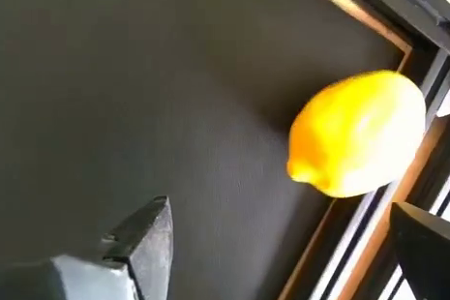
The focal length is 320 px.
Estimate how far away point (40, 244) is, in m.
0.156
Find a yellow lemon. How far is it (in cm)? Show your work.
Position in the image: (357, 132)
Edge pixels: (289, 134), (423, 134)
Span in the image = 423 − 289 = 134 px
Actual span ≈ 6.2 cm
Distance = focal length × actual span ÷ span in the image = 320 × 6.2 ÷ 134 = 14.8 cm
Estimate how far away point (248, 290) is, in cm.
20.6
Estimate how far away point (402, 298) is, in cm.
23.3
